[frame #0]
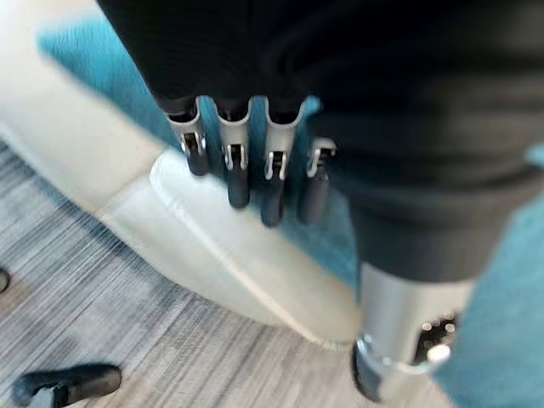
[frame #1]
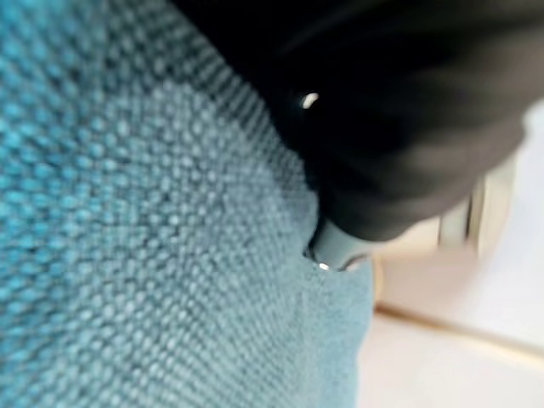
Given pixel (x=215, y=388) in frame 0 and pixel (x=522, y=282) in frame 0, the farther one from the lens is pixel (x=215, y=388) in frame 0.
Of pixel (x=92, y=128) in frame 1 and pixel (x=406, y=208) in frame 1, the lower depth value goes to pixel (x=92, y=128) in frame 1.
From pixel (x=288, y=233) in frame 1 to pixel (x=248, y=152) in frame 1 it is 0.030 meters.
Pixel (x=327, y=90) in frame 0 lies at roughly 0.057 meters from the camera.
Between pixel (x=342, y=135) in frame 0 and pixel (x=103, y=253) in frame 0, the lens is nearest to pixel (x=342, y=135) in frame 0.
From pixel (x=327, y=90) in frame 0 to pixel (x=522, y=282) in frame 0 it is 0.112 meters.
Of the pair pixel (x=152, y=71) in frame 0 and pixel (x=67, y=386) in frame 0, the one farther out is pixel (x=67, y=386) in frame 0.
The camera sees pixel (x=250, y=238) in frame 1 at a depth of 0.079 meters.
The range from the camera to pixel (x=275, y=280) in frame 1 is 0.091 meters.
